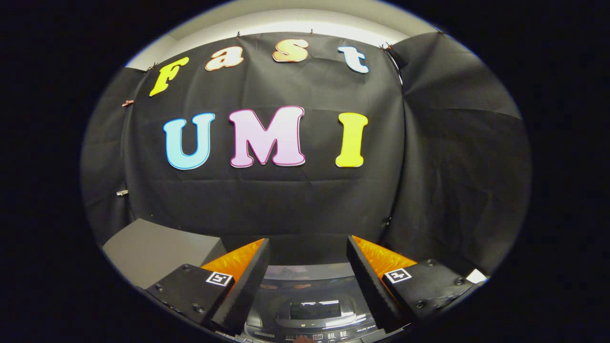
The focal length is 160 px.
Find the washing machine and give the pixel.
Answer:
[310, 305]

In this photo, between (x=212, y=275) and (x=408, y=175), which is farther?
(x=408, y=175)

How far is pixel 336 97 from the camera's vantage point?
66.7 cm

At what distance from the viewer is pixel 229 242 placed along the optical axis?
740mm

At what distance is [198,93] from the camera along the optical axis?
526mm

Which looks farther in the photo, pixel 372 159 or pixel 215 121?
pixel 372 159

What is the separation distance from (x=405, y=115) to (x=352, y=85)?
0.346 meters

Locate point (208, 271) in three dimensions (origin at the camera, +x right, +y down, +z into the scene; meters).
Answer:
(-0.062, 0.067, 0.065)

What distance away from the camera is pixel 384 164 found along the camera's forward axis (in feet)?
2.560

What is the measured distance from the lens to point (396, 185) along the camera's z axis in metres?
0.816

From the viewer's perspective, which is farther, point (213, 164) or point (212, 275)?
point (213, 164)

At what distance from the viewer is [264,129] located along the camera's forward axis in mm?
662

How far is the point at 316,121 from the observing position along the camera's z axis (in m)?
0.684

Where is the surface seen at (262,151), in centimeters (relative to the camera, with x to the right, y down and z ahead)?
(-21.0, -14.0, 68.6)

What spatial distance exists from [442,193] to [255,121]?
0.957 metres

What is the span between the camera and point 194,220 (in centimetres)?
67.6

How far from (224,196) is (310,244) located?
1.810 feet

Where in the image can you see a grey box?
(157,250)

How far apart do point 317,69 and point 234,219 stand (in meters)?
0.987

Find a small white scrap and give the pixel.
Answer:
(476, 275)
